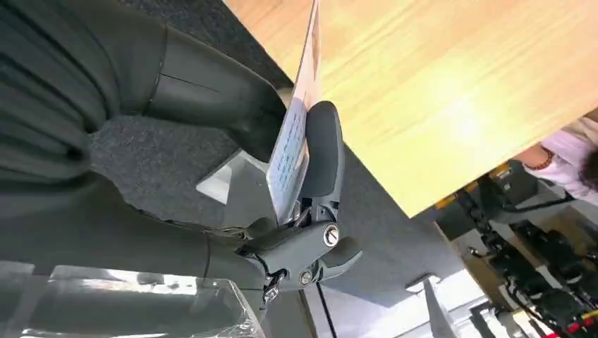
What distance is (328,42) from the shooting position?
26.7 centimetres

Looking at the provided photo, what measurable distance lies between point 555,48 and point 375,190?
1453mm

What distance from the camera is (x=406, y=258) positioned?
2.680 m

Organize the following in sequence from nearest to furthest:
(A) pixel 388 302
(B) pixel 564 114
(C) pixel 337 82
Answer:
(C) pixel 337 82
(B) pixel 564 114
(A) pixel 388 302

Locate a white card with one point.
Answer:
(290, 144)

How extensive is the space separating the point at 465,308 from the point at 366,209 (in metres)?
3.830

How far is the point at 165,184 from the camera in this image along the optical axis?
1.298 meters

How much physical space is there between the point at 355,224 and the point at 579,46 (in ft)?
5.649

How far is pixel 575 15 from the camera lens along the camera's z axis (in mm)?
325

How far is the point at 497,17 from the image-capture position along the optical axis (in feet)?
0.973

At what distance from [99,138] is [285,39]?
1.052m

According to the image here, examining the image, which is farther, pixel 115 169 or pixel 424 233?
pixel 424 233

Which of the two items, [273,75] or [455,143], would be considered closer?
[455,143]

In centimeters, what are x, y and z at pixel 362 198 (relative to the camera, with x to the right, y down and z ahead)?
(36.7, 16.4, 179.5)

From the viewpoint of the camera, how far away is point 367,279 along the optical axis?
276.9 centimetres

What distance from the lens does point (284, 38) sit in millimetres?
253

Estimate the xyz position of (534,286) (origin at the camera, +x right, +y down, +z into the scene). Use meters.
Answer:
(1.099, 0.544, 1.415)

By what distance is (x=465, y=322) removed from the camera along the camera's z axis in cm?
459.0
